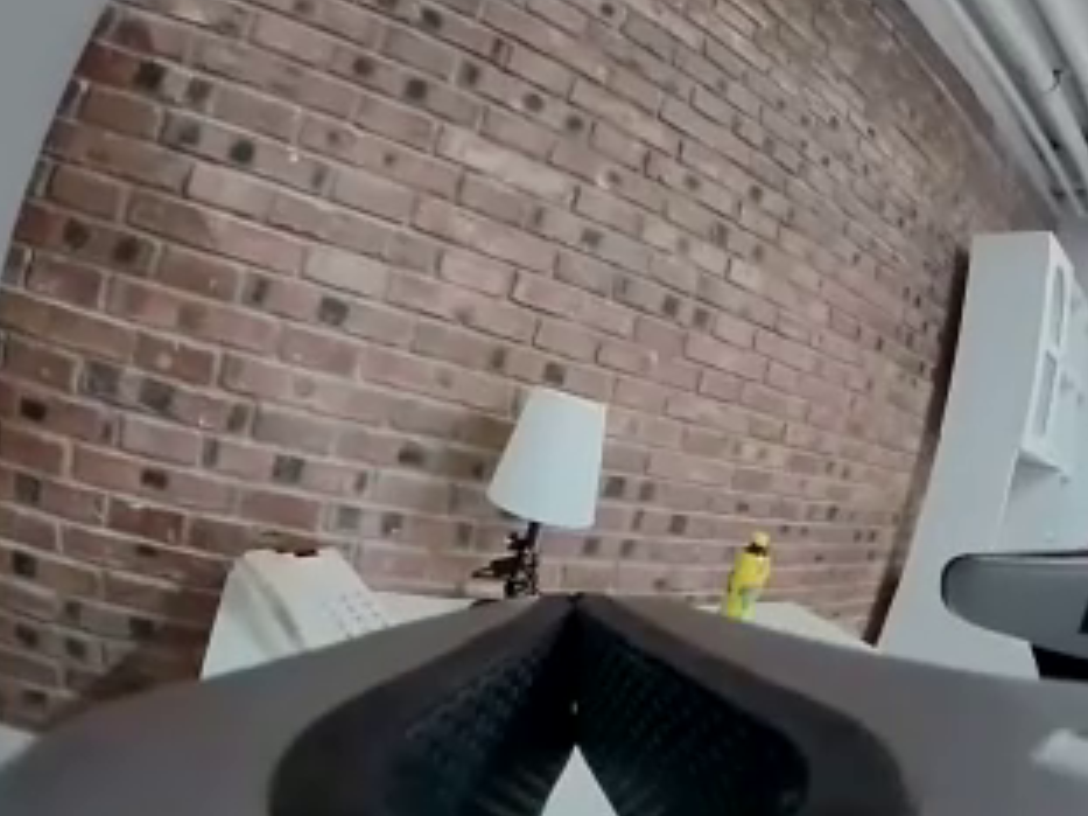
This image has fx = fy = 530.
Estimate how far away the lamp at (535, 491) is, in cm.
72.7
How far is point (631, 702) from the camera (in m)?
0.081
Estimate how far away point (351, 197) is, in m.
0.703
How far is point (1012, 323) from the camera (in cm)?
134.8
